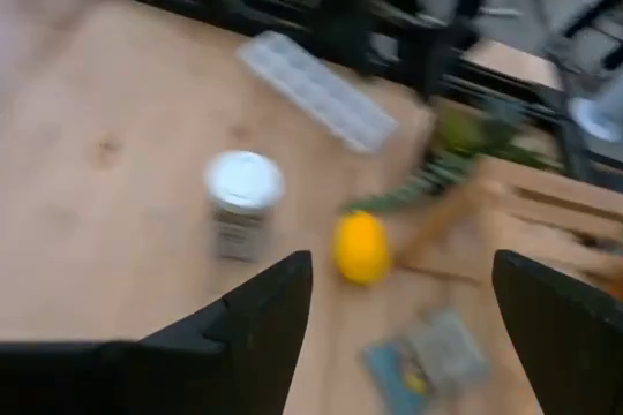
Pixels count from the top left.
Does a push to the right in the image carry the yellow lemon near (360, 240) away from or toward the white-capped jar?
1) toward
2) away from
2) away from
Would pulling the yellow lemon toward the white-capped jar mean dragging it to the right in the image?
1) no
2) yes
1) no
